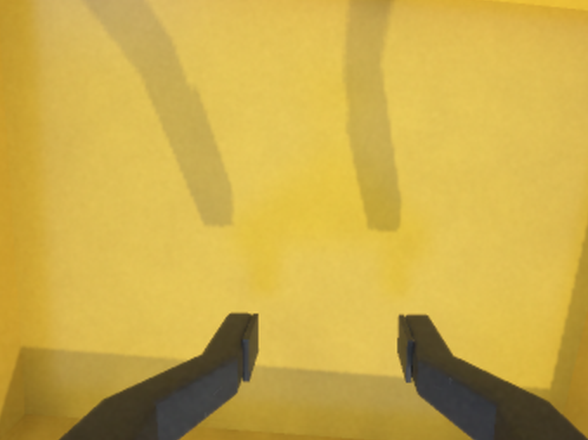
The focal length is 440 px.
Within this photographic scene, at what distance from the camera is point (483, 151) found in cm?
16.6

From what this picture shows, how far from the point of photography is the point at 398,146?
0.554ft

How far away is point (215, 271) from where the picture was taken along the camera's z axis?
0.628 ft

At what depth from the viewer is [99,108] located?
17.6 centimetres

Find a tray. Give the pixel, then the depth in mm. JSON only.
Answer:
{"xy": [297, 181], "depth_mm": 177}

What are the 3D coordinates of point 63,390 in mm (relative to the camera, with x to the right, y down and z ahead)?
(-101, 75, 215)

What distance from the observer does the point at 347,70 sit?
16.3cm

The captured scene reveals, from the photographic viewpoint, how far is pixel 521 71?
0.512 ft

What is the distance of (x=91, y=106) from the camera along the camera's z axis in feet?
0.579

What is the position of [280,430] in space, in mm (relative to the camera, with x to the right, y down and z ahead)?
(-4, 96, 211)

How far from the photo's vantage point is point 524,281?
0.180m
